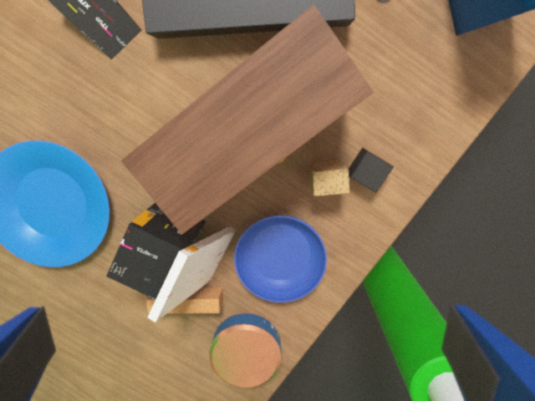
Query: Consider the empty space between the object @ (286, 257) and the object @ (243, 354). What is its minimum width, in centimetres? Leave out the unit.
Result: 3.3
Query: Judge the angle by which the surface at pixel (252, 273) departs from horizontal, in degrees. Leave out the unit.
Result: 44
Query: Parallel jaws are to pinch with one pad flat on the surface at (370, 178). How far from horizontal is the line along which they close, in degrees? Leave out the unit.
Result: 90
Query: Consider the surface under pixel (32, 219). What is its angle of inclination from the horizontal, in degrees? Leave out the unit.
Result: 0
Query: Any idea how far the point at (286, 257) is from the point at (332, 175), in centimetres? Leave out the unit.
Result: 13.1
